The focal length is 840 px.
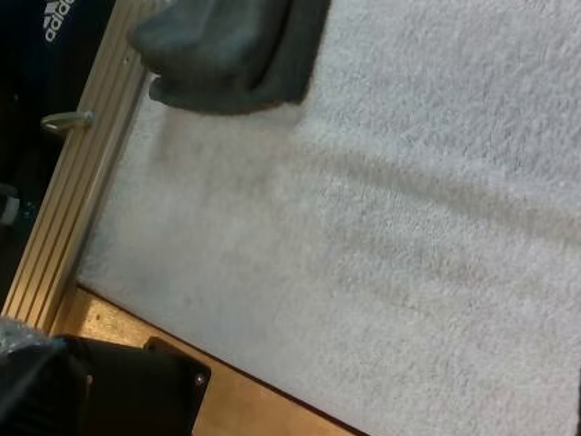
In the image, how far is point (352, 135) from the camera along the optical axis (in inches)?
21.13

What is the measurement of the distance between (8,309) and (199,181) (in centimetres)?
24.0

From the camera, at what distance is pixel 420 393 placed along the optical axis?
17.75 inches

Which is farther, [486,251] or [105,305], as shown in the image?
[105,305]

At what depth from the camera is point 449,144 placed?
0.483 m

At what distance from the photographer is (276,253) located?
0.556 m

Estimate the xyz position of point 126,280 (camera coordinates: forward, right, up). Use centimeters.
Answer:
(66.7, -13.0, -5.0)

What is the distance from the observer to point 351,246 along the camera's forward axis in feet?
1.681

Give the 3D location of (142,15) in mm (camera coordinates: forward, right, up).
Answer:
(734, -129, 177)

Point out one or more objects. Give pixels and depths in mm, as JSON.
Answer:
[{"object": "aluminium rail", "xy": [87, 185], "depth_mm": 721}]

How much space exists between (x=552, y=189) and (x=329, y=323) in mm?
156

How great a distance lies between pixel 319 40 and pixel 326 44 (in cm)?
1.1

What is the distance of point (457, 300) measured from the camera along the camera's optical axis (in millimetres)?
451

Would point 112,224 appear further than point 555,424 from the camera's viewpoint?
Yes

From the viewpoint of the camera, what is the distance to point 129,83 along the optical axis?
28.67 inches

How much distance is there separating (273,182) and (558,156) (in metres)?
0.207

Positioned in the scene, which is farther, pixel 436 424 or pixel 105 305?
pixel 105 305

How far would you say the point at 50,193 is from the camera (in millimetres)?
754
